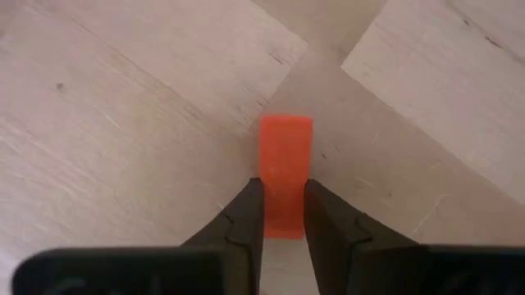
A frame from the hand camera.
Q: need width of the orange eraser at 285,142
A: About 17 millimeters
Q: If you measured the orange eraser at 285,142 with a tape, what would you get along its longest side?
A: About 44 millimeters
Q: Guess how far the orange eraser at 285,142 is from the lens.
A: About 95 millimeters
